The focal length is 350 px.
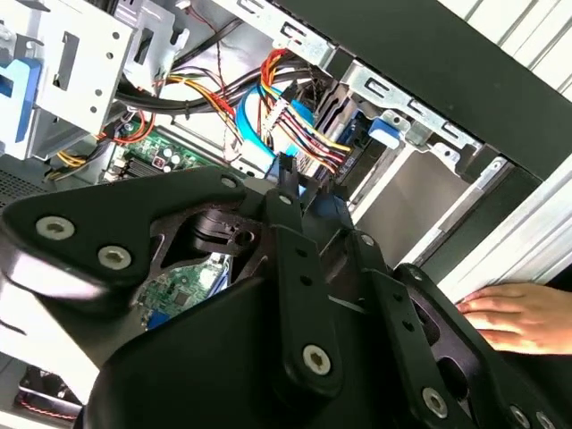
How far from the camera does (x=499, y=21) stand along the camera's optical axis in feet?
0.987

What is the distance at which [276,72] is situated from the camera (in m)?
0.262

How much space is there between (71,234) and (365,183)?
17.5cm

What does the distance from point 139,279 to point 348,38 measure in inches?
5.46

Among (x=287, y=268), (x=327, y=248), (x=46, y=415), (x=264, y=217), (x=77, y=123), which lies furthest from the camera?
(x=46, y=415)

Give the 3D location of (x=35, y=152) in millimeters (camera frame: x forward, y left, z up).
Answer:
(207, 148, 36)

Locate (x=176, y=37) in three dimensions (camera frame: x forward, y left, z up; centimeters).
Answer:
(25.9, 8.0, 13.0)

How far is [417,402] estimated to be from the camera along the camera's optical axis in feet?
0.213

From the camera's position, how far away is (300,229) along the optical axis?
0.351ft

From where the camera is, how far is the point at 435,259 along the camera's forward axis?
0.692 feet

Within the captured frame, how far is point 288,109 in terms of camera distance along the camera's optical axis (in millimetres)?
184

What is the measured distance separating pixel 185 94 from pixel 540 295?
44.9 centimetres

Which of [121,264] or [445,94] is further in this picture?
[445,94]

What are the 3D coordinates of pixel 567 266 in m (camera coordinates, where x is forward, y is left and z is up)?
(0.425, -0.345, -0.066)

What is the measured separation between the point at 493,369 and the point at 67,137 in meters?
0.261

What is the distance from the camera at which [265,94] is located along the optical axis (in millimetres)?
186

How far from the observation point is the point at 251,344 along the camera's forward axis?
7.0 centimetres

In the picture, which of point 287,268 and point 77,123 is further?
point 77,123

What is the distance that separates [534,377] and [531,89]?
0.522 m

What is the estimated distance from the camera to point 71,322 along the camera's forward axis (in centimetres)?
6.4

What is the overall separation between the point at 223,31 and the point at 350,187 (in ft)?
0.620

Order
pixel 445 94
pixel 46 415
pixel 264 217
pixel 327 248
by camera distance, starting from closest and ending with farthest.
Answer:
1. pixel 264 217
2. pixel 327 248
3. pixel 445 94
4. pixel 46 415

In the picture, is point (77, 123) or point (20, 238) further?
point (77, 123)
